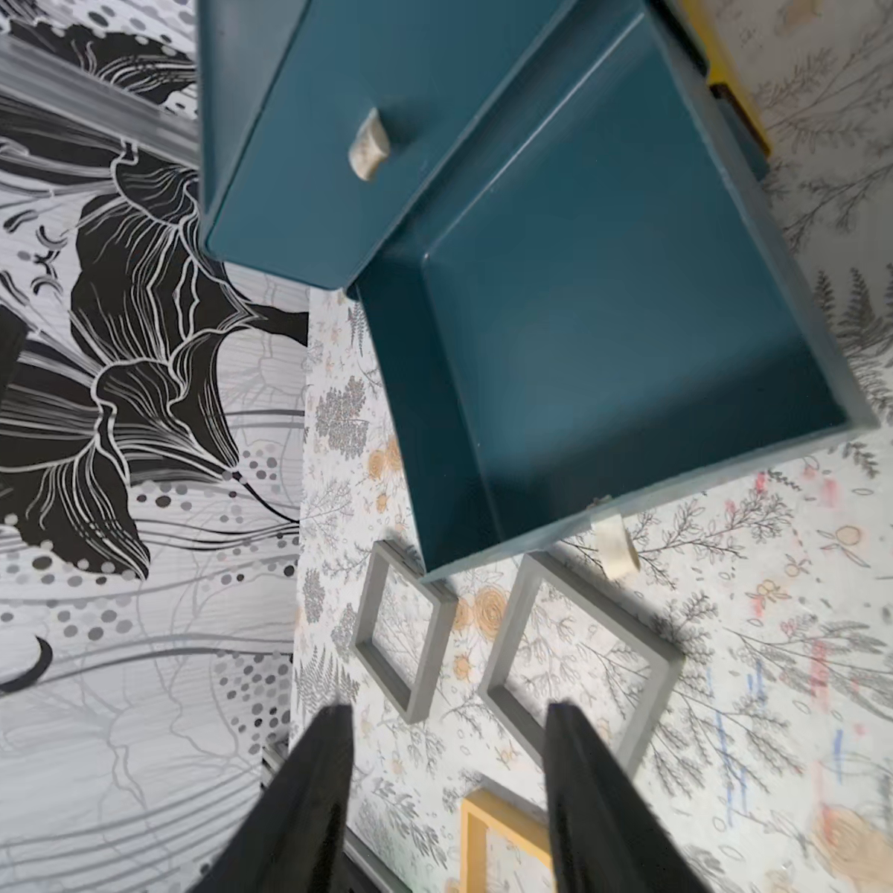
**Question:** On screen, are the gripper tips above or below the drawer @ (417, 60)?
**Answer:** below

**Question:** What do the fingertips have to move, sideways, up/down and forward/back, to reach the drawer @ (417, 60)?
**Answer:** 1.2 centimeters left; 12.3 centimeters up; 15.4 centimeters forward

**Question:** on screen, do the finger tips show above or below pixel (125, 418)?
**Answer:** below

